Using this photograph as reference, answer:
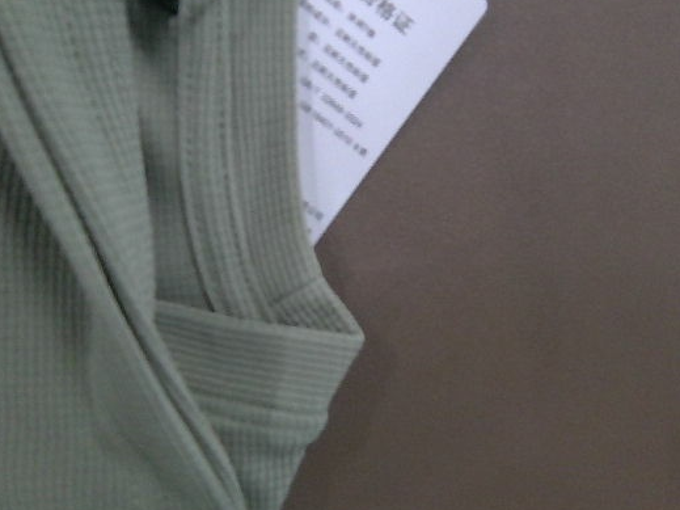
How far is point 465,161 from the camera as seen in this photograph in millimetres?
148

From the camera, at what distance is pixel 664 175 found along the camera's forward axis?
0.158 m

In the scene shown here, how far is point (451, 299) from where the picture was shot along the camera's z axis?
15.0cm

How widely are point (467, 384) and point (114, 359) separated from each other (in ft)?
0.272

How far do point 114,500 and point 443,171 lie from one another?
10.6 cm

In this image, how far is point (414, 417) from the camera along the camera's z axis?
150 mm

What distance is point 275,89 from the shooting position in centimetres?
13.7

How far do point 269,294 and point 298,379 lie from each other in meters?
0.020

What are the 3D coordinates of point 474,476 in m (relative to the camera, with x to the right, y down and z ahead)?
(0.035, 0.057, 0.154)

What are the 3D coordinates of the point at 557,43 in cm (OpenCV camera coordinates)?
(5.5, -5.3, 15.0)

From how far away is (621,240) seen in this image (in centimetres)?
15.7

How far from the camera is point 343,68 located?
0.466 ft

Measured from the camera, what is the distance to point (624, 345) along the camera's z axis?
0.158m

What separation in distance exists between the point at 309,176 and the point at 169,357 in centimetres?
5.1

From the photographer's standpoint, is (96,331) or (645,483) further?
(645,483)

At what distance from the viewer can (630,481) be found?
161mm

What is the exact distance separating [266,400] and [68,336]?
4.4 centimetres

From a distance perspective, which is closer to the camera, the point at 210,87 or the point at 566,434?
the point at 210,87

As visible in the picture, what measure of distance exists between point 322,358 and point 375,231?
3.3cm

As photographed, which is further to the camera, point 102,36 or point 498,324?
point 498,324

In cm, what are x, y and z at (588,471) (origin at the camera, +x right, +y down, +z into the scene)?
(6.6, 5.8, 15.9)
